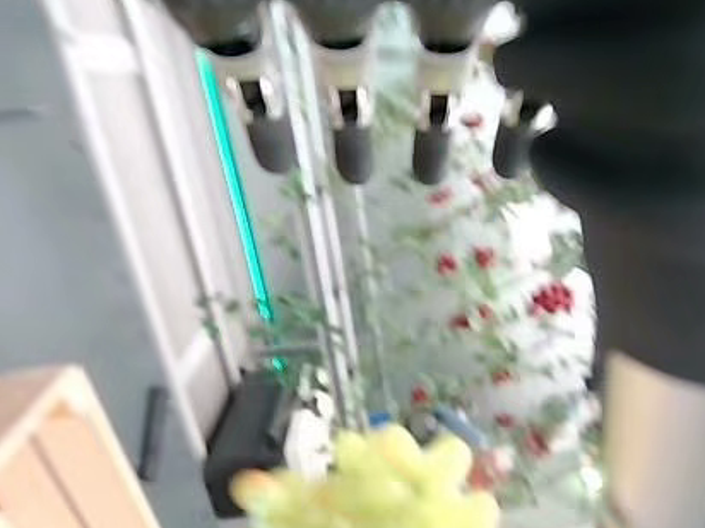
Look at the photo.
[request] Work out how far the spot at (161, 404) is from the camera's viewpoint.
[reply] 773 millimetres
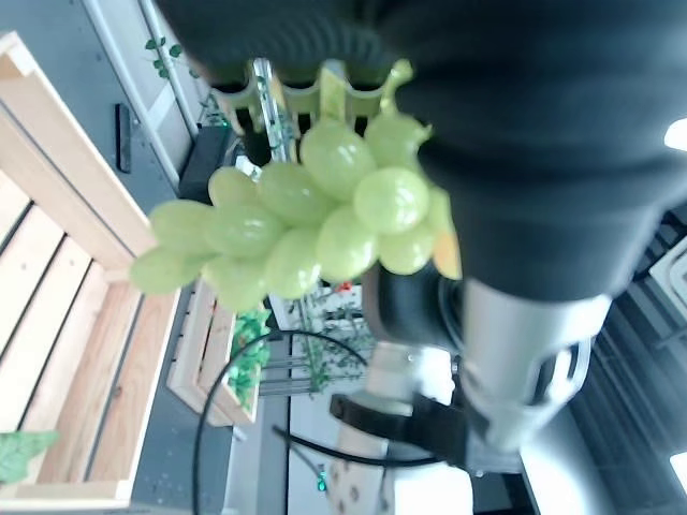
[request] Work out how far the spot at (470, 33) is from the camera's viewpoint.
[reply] 49 millimetres
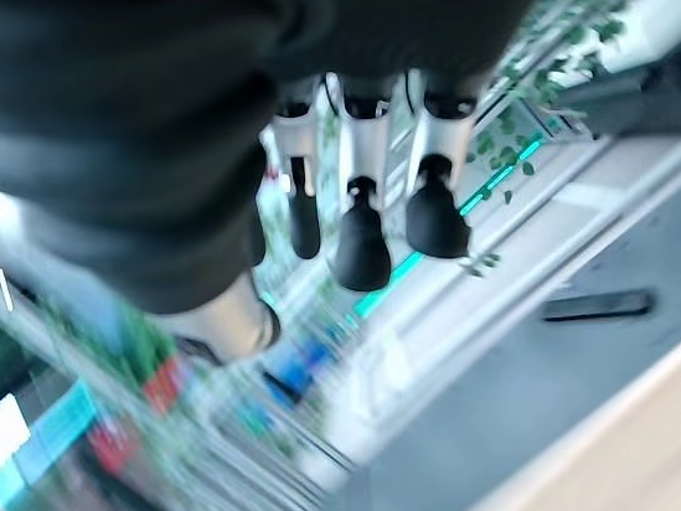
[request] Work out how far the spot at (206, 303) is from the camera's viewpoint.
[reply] 103 millimetres
